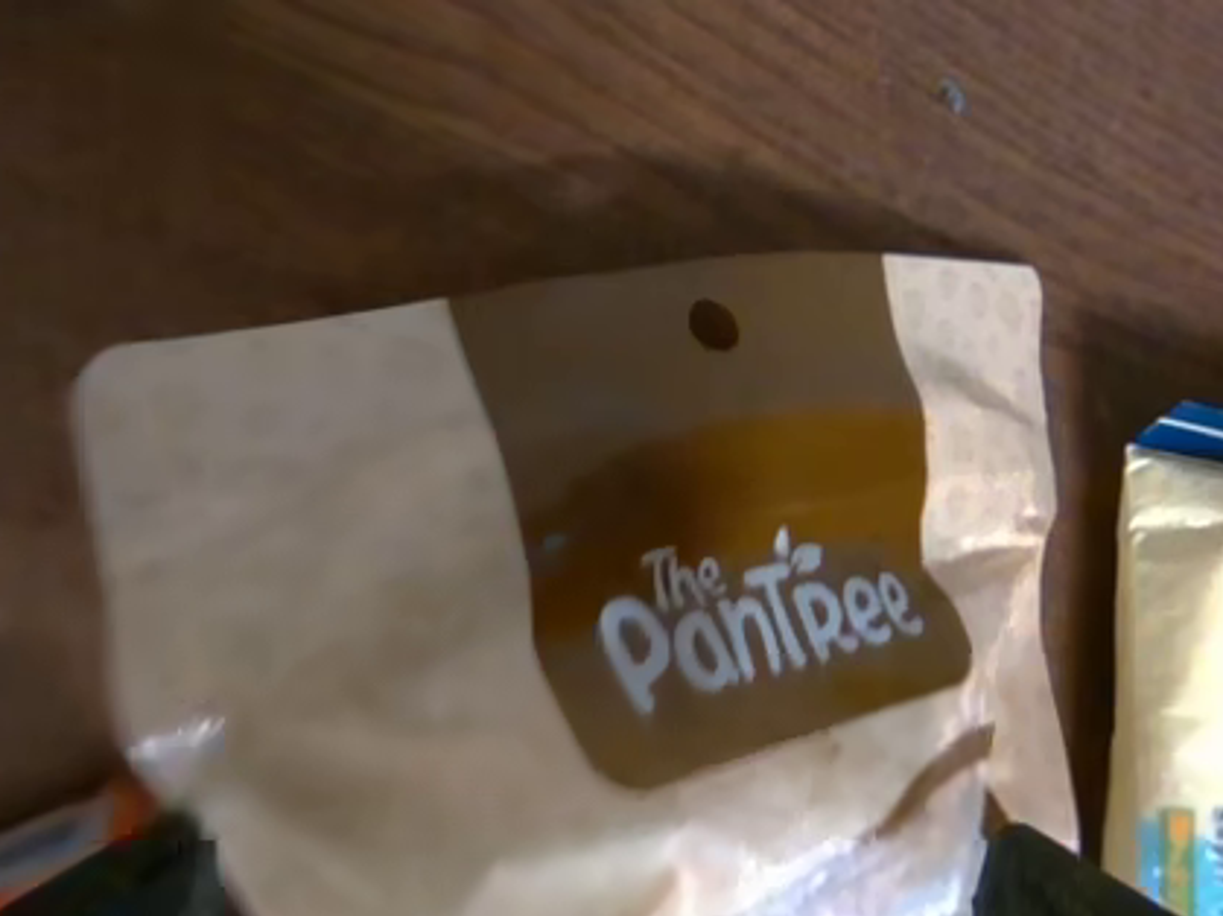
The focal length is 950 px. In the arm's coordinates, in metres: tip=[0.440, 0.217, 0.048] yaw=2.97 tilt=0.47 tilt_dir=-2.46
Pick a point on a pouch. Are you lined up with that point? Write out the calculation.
Pouch: at (544, 587)
Going straight down, the gripper lands at: (548, 813)
Error right in the picture ≈ 0.002 m
Error up in the picture ≈ 0.025 m
Picture right, in the arm's axes = (cos(yaw), sin(yaw)) = (cos(2.97), sin(2.97)) = (-0.985, 0.171)
Picture up, in the arm's axes = (-sin(yaw), cos(yaw)) = (-0.171, -0.985)
Move = error right · picture right + error up · picture up = 0.002 · (-0.985, 0.171) + 0.025 · (-0.171, -0.985) = (-0.006, -0.024) m
Target = tip + move = (0.440, 0.217) + (-0.006, -0.024) = (0.434, 0.193) m
Distance to move = √((-0.006)² + (-0.024)²) = 0.025 m
Lined up (within 0.02 m)? 0.025 ≥ 0.02, so no
